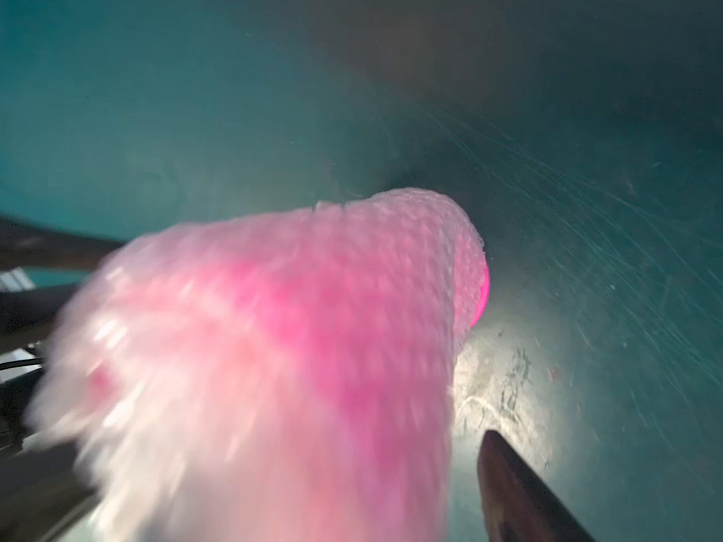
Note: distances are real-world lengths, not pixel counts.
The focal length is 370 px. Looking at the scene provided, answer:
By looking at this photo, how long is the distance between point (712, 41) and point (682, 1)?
0.067ft

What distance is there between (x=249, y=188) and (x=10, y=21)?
0.416m

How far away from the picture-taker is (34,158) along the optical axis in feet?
1.389

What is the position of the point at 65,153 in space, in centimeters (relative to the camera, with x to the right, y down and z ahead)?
(-32.6, -12.1, 38.6)

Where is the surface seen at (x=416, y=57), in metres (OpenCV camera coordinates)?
(0.031, -0.114, 0.208)

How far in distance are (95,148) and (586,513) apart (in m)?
0.479

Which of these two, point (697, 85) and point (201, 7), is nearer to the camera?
point (697, 85)

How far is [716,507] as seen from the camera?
7.20 inches

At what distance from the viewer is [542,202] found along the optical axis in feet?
0.636

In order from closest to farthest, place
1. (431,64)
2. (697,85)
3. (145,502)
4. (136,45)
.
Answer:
1. (145,502)
2. (697,85)
3. (431,64)
4. (136,45)

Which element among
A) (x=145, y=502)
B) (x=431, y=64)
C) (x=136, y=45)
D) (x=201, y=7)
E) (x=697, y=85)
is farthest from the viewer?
(x=136, y=45)

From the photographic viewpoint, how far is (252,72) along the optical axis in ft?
0.842

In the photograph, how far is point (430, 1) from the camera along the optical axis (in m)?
0.200

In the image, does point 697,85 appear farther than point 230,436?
Yes

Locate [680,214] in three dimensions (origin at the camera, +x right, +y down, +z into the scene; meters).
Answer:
(0.142, -0.024, 0.171)

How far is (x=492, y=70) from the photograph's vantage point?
19.4cm

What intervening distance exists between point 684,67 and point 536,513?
18.6 cm

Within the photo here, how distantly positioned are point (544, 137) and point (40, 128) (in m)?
0.521

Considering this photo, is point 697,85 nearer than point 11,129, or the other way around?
point 697,85

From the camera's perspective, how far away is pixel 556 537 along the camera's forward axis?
6.7 cm

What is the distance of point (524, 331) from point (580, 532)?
0.484 ft

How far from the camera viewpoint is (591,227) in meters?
0.186

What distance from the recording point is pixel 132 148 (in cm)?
33.0
